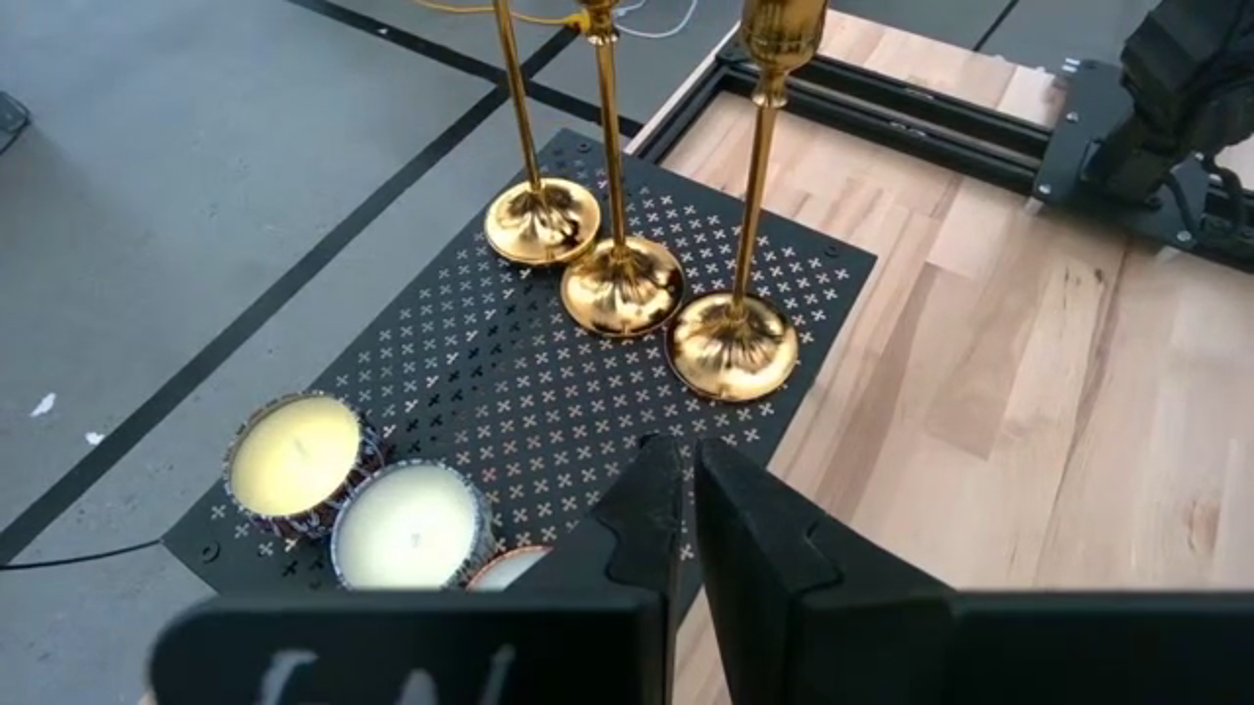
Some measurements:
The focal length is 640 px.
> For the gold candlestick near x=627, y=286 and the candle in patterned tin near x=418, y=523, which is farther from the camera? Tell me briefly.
The gold candlestick is deeper.
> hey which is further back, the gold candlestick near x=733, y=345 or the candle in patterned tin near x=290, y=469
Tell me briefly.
Farther: the gold candlestick
